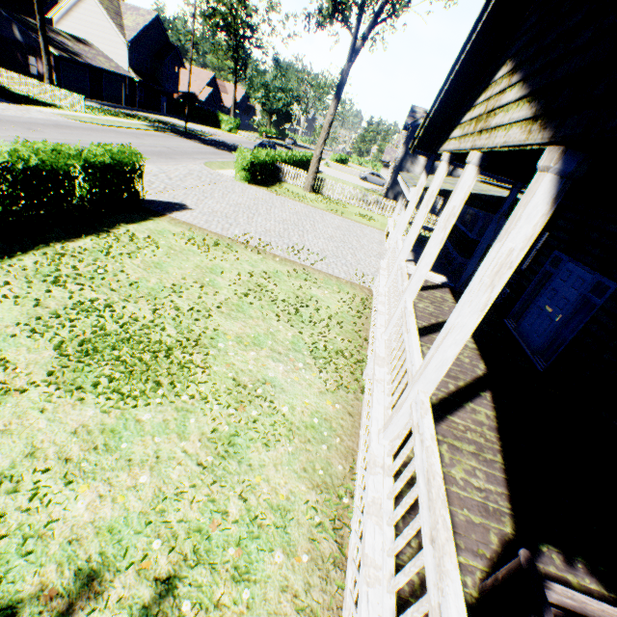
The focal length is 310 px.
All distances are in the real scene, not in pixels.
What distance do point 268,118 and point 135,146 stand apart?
59292mm

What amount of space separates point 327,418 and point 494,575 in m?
2.99

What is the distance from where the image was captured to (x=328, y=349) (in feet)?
23.4

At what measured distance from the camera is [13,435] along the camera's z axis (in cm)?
378

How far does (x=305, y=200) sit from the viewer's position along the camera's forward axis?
840 inches

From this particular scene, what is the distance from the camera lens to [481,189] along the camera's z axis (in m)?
11.7

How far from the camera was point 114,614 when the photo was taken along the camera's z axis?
2.73 meters

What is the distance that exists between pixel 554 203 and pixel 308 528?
4.26 meters

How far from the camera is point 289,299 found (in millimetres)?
8656

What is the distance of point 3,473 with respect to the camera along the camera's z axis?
134 inches

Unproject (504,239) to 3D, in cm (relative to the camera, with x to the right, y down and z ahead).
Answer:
(164, -58, 258)

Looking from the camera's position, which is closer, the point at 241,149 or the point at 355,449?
the point at 355,449

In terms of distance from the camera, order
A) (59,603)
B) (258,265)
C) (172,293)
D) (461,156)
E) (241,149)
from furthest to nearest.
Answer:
(241,149)
(258,265)
(172,293)
(461,156)
(59,603)

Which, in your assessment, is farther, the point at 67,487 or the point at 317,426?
the point at 317,426

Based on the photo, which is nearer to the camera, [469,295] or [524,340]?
[469,295]

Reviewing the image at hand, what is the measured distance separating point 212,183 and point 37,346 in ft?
49.1

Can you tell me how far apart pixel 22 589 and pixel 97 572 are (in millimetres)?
564

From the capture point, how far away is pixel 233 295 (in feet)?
26.2

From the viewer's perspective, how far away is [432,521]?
2.22m

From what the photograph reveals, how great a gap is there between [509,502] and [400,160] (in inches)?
1170

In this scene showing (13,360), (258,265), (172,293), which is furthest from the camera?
(258,265)

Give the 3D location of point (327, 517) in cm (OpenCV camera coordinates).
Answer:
(24, 270, 399)

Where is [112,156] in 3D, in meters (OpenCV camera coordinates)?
(-6.16, -4.77, 9.69)
